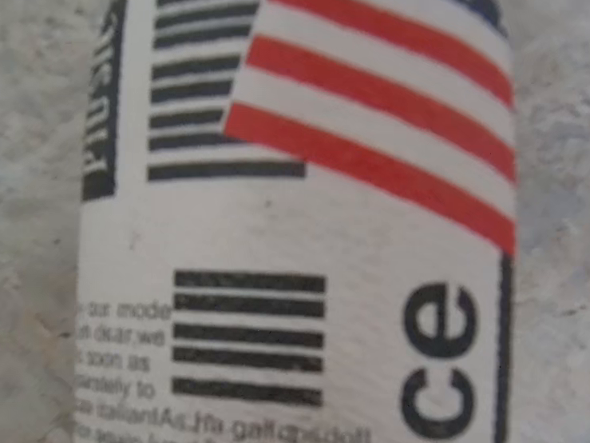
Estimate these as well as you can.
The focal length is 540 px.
Q: Give me the range from the camera to the flag-print case @ <291, 329>.
[1] 31 millimetres
[2] 57 millimetres
A: 2
Q: Tell me the distance from the viewpoint to pixel <73, 145>.
[1] 190 millimetres
[2] 91 millimetres
A: 2
Q: Pixel <6, 132> vs pixel <310, 335>: is the first one farther from the camera?
[1] No
[2] Yes
A: 2
Q: depth of pixel <573, 123>
[1] 61 millimetres
[2] 105 millimetres
[3] 315 millimetres
[4] 182 millimetres
A: 2
Q: how far away is pixel <61, 69> from the camera in this shot
[1] 180 millimetres
[2] 352 millimetres
[3] 687 millimetres
[4] 92 millimetres
A: 4
Q: Where along the depth axis is pixel <298, 291>, counting from the camera?
[1] 22 millimetres
[2] 36 millimetres
[3] 58 millimetres
A: 3
Q: Report the depth value at pixel <222, 134>.
[1] 24 millimetres
[2] 39 millimetres
[3] 64 millimetres
[4] 103 millimetres
A: 3
